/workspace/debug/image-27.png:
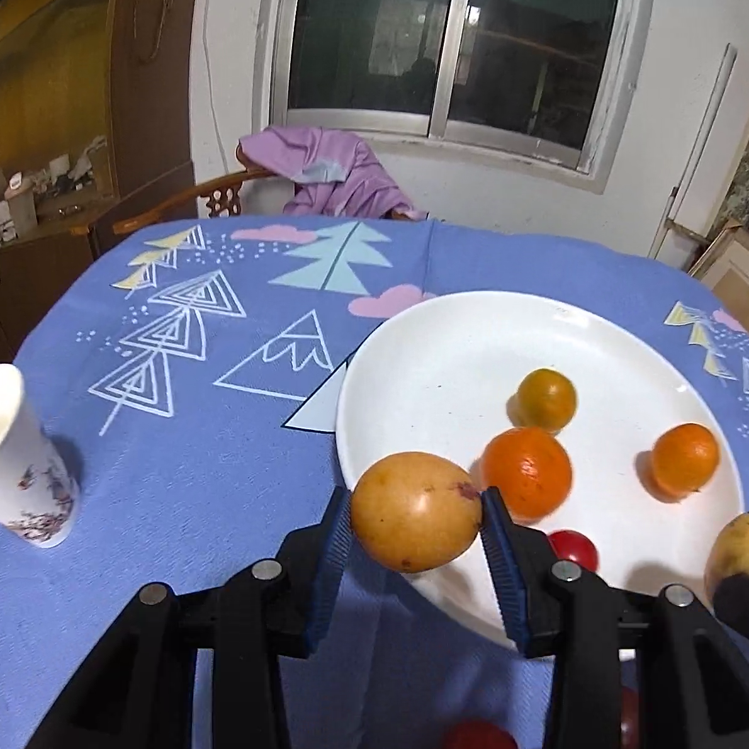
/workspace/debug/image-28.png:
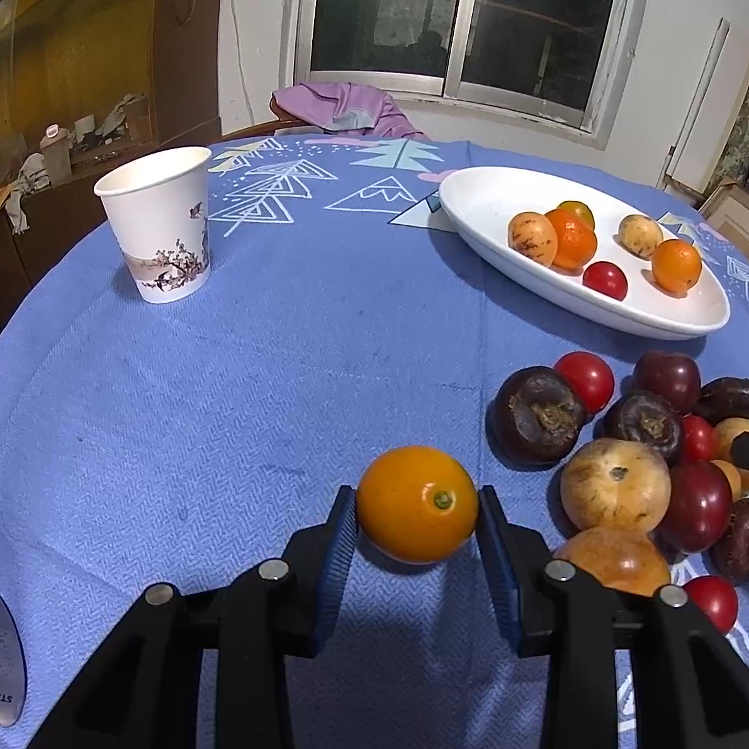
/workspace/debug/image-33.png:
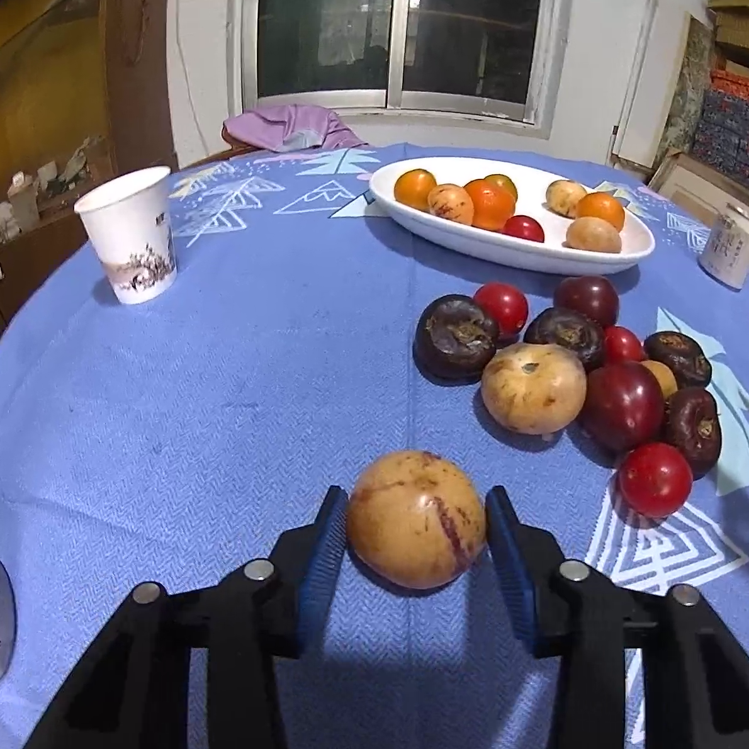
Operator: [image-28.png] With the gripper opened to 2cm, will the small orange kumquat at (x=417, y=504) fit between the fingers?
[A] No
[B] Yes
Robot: A
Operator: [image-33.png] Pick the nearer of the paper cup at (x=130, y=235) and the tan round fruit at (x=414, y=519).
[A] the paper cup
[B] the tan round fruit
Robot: B
